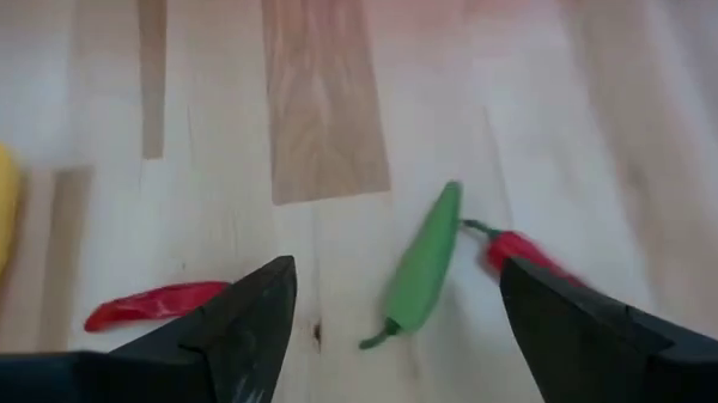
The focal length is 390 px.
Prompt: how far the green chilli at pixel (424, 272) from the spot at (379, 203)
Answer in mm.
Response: The distance is about 33 mm.

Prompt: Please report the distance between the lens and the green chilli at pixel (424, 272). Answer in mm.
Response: Roughly 131 mm.

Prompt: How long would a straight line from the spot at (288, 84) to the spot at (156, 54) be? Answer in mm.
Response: Straight line: 62 mm.

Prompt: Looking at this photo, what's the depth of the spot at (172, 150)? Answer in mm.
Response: Maybe 158 mm.

